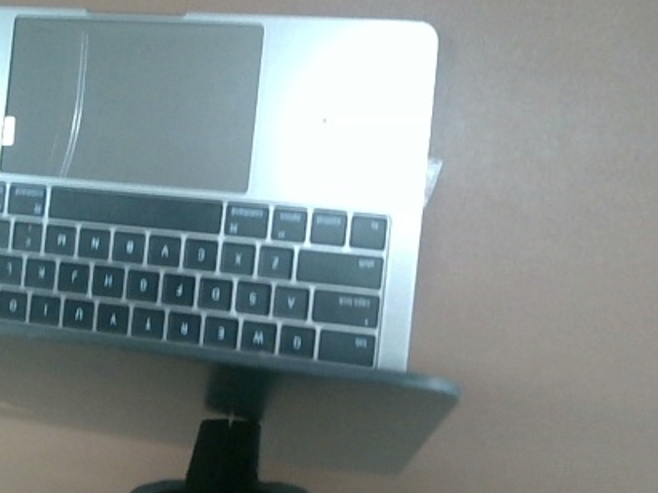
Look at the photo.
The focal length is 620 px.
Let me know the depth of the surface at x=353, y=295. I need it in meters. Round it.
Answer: Approx. 0.30 m
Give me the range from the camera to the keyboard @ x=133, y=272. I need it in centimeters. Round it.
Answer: Approx. 30 cm
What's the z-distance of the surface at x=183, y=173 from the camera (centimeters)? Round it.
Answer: Approx. 30 cm
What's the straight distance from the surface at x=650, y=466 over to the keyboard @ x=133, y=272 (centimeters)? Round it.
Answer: Approx. 26 cm
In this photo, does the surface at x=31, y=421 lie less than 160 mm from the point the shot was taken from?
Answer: No
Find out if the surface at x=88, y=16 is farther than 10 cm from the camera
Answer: Yes
